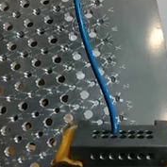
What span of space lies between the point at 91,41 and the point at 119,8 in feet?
0.147

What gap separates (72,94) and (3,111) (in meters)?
0.067

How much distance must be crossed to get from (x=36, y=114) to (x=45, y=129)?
0.058 feet

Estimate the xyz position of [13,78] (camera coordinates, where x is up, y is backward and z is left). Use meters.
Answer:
(0.004, -0.288, 0.067)

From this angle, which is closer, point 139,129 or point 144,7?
point 139,129

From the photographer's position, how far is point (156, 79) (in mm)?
284

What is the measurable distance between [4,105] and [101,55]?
0.348 ft

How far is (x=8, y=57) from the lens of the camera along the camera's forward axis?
0.953ft

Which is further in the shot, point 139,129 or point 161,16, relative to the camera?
point 161,16

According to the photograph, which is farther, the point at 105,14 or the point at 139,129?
the point at 105,14

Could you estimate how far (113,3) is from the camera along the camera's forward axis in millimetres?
295

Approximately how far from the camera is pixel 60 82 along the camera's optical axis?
0.942 ft

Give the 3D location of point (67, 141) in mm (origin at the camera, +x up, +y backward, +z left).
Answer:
(-26, -125, 7)

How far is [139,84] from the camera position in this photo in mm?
284

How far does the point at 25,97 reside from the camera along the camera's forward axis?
28.5 cm

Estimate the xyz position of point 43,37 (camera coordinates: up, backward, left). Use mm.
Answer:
(46, -292, 39)

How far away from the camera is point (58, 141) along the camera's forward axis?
27.7 centimetres

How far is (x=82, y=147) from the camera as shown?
112mm

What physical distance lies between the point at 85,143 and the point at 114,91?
0.174m

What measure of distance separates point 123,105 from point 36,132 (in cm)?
8.9

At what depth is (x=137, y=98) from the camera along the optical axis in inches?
11.12
